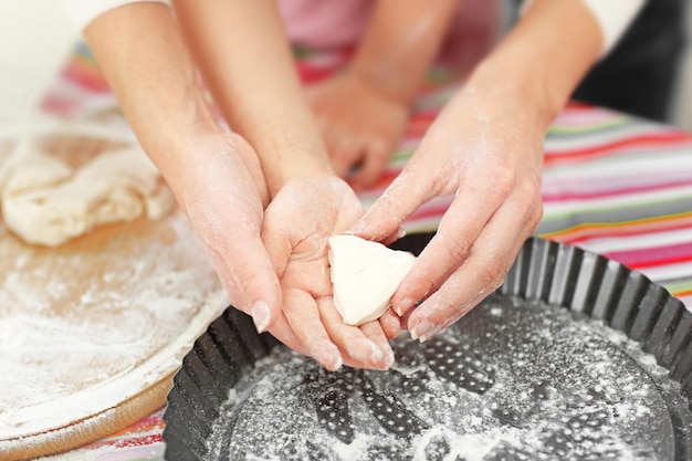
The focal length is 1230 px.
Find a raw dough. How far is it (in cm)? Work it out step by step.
Position in the image: (365, 276)
Endpoints: (357, 324), (369, 241)
Apparent span = √((369 - 357)² + (324 - 241)²) = 84 px
Real span ≈ 4.6 cm
Depth = focal length · real span / apparent span = 1230 · 4.6 / 84 = 67.4 cm
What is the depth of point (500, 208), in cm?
69.0
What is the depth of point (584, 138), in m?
0.921
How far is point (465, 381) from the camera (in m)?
0.687
